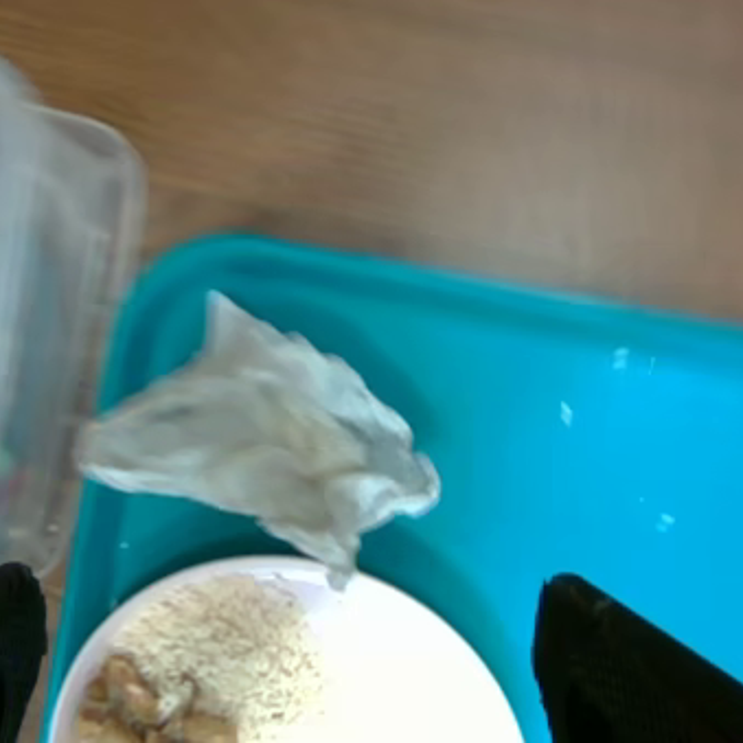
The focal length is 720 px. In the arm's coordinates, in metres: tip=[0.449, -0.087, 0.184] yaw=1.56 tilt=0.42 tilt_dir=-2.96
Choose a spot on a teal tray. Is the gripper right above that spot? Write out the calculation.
Teal tray: at (724, 467)
Going straight down, the gripper lands at: (326, 426)
Gap right in the image ≈ 0.150 m
Gap up in the image ≈ -0.018 m
Image right, in the arm's axes = (cos(yaw), sin(yaw)) = (cos(1.56), sin(1.56)) = (0.011, 1.000)
Image up, in the arm's axes = (-sin(yaw), cos(yaw)) = (-1.000, 0.011)
Move = gap right × image right + gap up × image up = 0.150 × (0.011, 1.000) + (-0.018) × (-1.000, 0.011) = (0.020, 0.150) m
New position = tip + move = (0.449, -0.087) + (0.020, 0.150) = (0.469, 0.063) m
Length of the move = √(0.020² + 0.150²) = 0.151 m
Lined up (within 0.02 m)? 0.151 ≥ 0.02, so no
